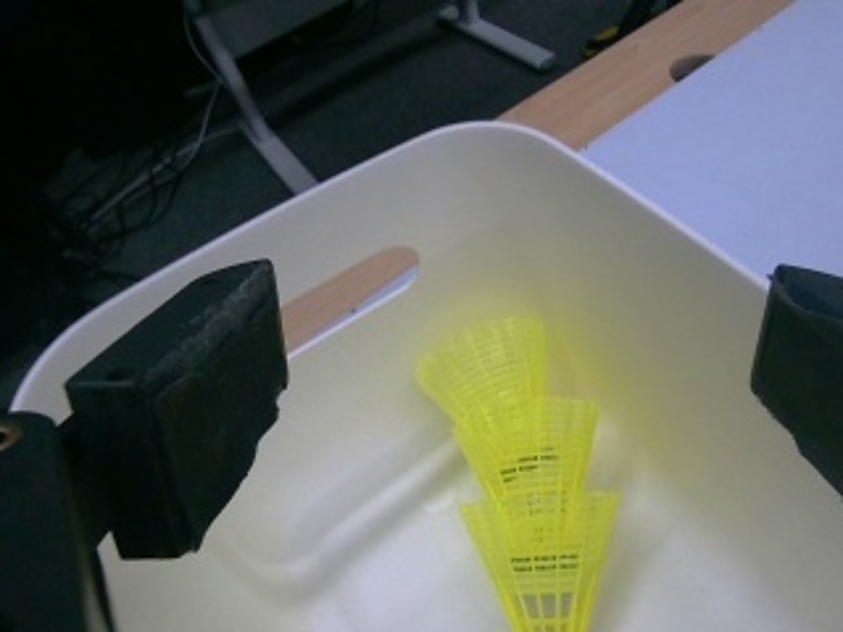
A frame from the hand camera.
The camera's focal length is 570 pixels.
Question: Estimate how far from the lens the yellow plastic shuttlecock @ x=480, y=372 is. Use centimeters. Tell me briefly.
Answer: Approximately 24.8 centimetres.

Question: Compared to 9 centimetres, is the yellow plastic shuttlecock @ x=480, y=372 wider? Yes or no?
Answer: no

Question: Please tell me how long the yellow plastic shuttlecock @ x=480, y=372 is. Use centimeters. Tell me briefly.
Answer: Maybe 5.7 centimetres.

